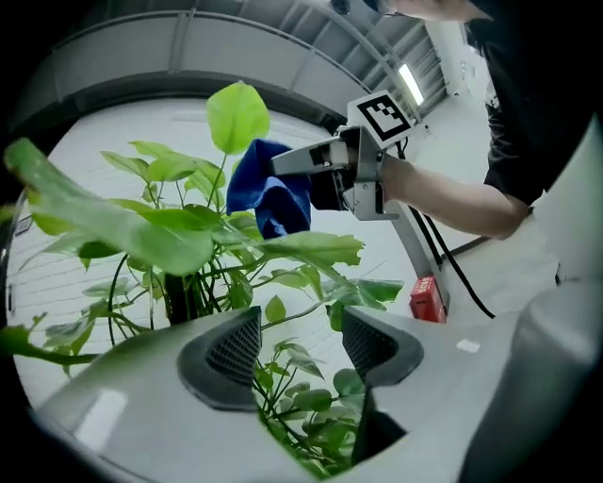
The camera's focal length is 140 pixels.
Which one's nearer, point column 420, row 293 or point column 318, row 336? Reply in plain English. Comparing point column 420, row 293 with point column 318, row 336, the nearer to the camera is point column 318, row 336.
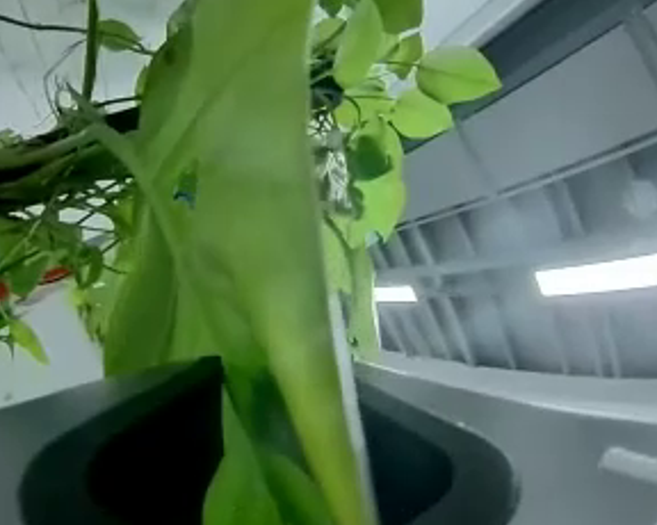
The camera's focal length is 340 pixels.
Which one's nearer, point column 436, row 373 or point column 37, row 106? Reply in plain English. Comparing point column 436, row 373 with point column 37, row 106, the nearer to the camera is point column 37, row 106.
